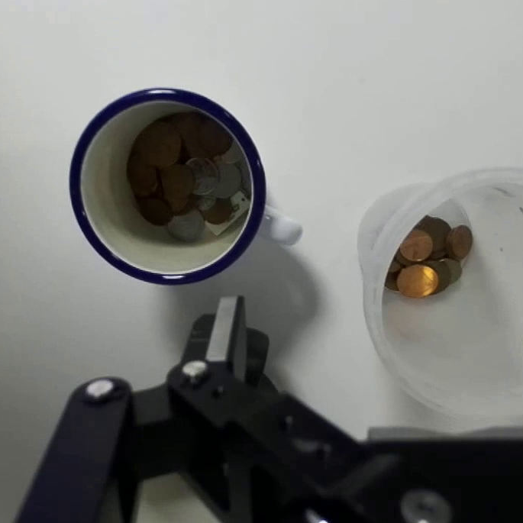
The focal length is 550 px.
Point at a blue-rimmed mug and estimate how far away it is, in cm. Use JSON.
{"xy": [135, 244], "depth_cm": 29.1}
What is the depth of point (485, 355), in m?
0.362
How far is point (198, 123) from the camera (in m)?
0.320
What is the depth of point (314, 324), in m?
0.356
